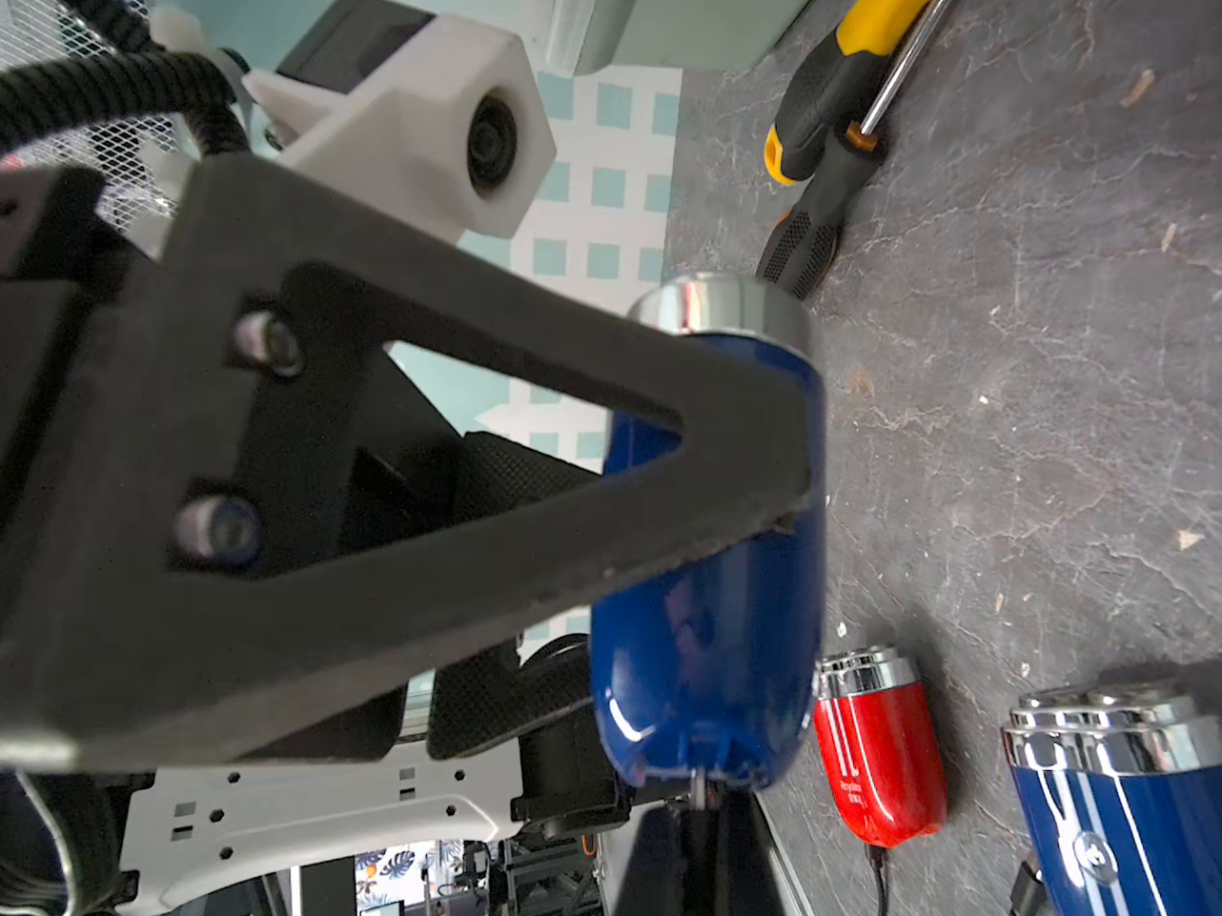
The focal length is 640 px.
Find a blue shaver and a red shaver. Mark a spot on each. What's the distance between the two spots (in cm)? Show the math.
Blue shaver: pixel (1171, 892), depth ~ 14.5 cm
Red shaver: pixel (878, 742), depth ~ 24.6 cm
Gap across the image ~ 3.7 cm
Depth gap = 24.6 - 14.5 = 10.1 cm
Distance = sqrt(gap across the image**2 + depth gap**2) = sqrt(3.7**2 + 10.1**2) = 10.8 cm
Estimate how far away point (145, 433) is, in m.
0.065
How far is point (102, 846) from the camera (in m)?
0.110
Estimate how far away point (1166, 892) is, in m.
0.146
